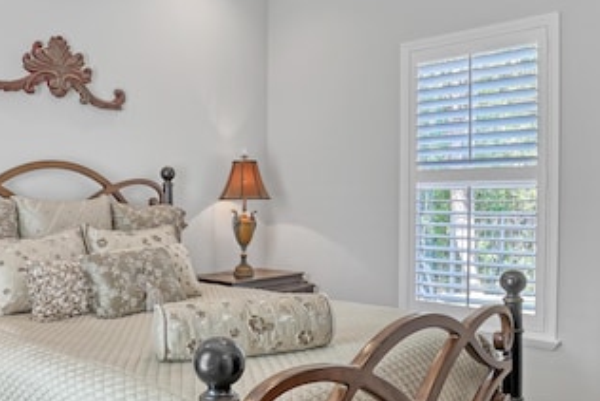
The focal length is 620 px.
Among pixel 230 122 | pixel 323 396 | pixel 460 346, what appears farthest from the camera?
pixel 230 122

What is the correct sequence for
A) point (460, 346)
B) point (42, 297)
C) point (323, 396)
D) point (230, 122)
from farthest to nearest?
1. point (230, 122)
2. point (42, 297)
3. point (460, 346)
4. point (323, 396)

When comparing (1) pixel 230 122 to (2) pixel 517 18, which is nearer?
(2) pixel 517 18

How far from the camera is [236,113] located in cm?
448

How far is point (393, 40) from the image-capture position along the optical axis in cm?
405

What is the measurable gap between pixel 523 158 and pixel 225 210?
197cm

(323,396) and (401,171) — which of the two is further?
(401,171)

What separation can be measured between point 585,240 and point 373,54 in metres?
1.72

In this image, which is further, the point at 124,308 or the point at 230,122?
the point at 230,122

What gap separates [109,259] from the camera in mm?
2661

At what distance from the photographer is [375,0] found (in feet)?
13.6

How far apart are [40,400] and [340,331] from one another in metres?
1.04

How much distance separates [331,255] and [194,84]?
4.96 feet

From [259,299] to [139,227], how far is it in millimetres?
1550

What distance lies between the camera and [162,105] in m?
3.94

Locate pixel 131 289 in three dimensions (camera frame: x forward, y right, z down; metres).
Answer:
(2.63, -0.74, 0.39)

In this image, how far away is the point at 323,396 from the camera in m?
1.55

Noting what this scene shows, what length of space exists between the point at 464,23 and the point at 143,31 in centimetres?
194

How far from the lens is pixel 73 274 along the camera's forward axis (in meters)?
2.57

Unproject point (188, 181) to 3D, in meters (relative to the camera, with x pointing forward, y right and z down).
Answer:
(4.13, -0.76, -0.13)

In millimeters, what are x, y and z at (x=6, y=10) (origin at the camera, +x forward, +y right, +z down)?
(3105, -1545, -999)

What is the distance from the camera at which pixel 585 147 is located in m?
3.37

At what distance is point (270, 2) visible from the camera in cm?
471
